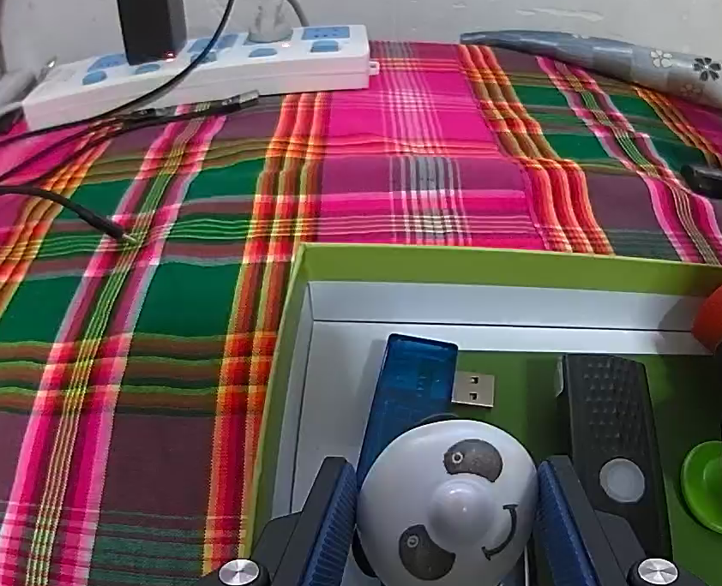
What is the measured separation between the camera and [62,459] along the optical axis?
149 mm

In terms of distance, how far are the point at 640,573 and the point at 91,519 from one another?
146 millimetres

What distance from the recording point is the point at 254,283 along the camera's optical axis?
0.662 ft

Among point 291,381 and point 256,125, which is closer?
point 291,381

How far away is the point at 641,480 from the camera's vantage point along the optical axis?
115 millimetres

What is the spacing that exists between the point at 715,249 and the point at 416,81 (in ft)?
0.742

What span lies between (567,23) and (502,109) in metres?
0.301

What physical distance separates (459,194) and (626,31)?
1.505 feet

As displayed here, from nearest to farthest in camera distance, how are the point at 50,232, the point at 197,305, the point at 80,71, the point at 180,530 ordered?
the point at 180,530 → the point at 197,305 → the point at 50,232 → the point at 80,71

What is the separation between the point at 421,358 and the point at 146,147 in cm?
22.6

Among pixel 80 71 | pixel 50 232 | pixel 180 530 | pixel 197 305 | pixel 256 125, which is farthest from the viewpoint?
pixel 80 71

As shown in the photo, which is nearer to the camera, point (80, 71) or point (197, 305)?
point (197, 305)

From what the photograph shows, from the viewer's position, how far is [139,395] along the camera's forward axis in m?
0.166

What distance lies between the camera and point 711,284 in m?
0.160

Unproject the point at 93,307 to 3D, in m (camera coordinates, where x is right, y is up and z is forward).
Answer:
(-0.109, -0.004, 0.196)

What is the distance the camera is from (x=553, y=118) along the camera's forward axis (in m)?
0.311

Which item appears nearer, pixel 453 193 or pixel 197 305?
pixel 197 305

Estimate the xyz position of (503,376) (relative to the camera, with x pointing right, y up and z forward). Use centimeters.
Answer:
(4.6, -2.7, 16.7)

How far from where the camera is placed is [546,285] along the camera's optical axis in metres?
0.167

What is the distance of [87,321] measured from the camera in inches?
7.52

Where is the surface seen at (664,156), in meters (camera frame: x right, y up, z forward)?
(0.187, 0.091, 0.285)

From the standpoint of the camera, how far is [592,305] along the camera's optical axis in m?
0.172

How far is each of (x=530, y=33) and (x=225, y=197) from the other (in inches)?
12.02
